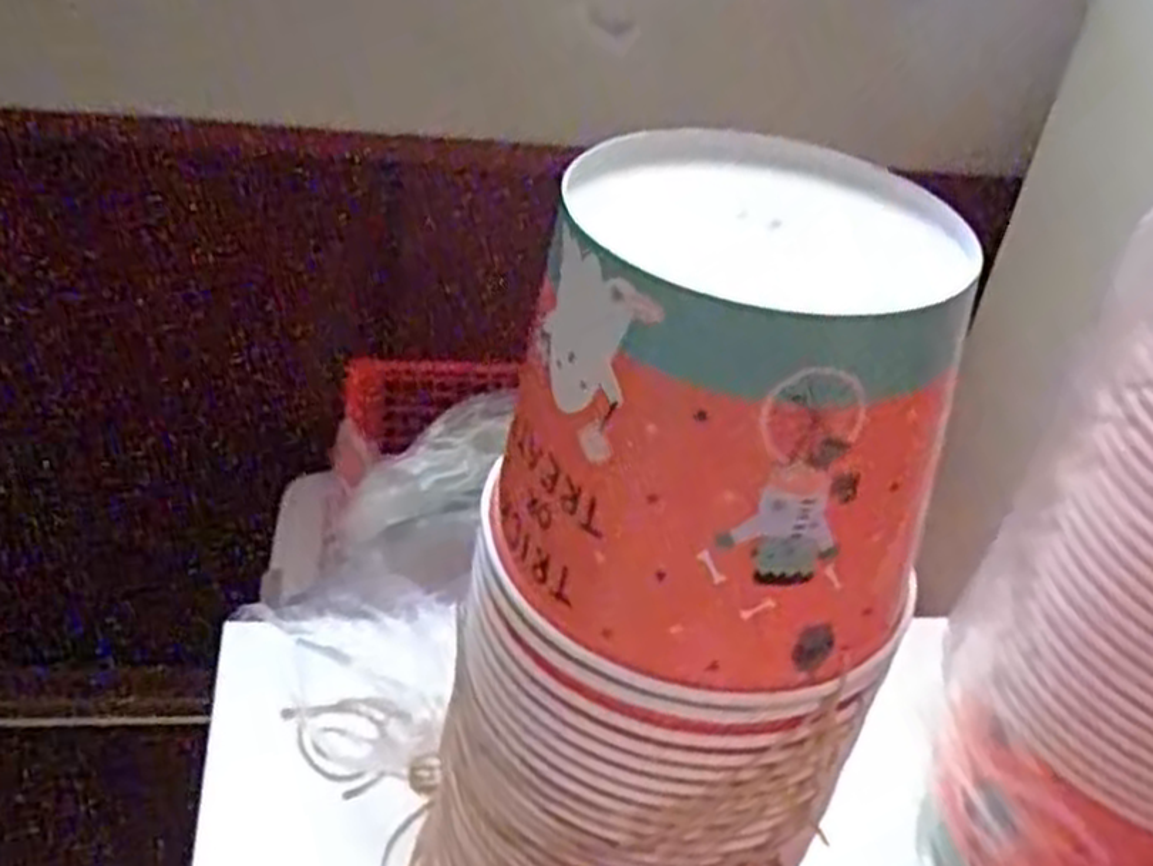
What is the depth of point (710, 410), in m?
0.311
